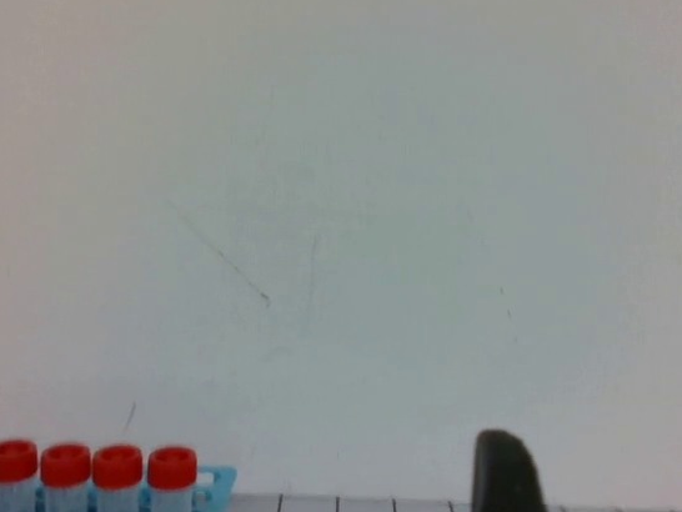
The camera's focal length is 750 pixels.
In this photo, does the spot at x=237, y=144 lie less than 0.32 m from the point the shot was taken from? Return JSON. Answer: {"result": false}
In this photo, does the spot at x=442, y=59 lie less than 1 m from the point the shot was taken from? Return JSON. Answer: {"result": true}
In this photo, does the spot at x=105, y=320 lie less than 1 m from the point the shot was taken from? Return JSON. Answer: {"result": true}
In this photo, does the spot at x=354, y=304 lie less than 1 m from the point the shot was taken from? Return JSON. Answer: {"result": true}
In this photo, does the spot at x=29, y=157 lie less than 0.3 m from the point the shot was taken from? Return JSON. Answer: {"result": false}
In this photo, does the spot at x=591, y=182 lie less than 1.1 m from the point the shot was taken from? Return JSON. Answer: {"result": true}
